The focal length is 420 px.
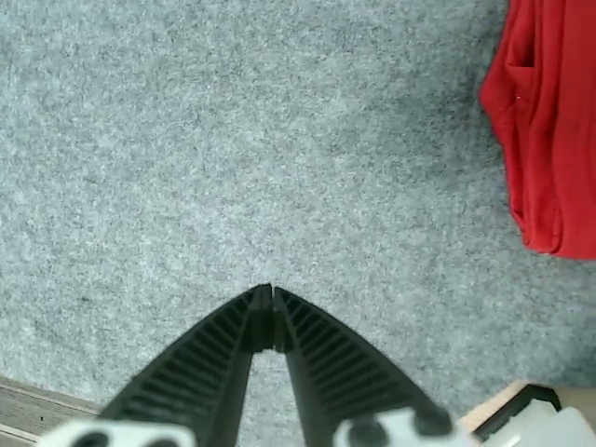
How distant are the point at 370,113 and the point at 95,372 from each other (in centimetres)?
25.5

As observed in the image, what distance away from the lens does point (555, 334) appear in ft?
0.732

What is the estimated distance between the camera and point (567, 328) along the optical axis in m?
0.221

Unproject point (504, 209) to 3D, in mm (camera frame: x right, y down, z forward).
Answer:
(107, -8, 218)

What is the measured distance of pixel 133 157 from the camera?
0.258 meters

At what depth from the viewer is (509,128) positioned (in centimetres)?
19.7

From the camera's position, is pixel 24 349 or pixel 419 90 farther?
pixel 24 349

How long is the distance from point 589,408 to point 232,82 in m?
0.268

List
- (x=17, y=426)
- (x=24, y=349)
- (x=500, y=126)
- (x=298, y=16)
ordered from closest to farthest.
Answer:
(x=500, y=126) < (x=298, y=16) < (x=24, y=349) < (x=17, y=426)

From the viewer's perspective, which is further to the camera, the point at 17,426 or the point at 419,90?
the point at 17,426

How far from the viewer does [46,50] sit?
258 millimetres

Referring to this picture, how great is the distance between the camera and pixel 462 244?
226 mm

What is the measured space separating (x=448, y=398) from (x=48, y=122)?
29.5 centimetres

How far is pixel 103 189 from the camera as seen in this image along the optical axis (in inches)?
10.53

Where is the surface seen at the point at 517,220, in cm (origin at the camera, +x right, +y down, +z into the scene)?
(11.0, -0.2, 21.1)

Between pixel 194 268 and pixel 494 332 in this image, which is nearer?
pixel 494 332

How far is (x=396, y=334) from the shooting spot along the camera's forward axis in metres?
0.244

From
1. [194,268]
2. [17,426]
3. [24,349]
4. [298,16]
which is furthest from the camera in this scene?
[17,426]

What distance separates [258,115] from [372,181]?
74 mm

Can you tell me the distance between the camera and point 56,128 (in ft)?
0.873

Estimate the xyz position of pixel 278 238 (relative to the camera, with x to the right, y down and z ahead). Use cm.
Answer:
(-1.0, 0.8, 24.8)

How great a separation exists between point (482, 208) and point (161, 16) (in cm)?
20.5

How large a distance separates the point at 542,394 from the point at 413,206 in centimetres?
12.6
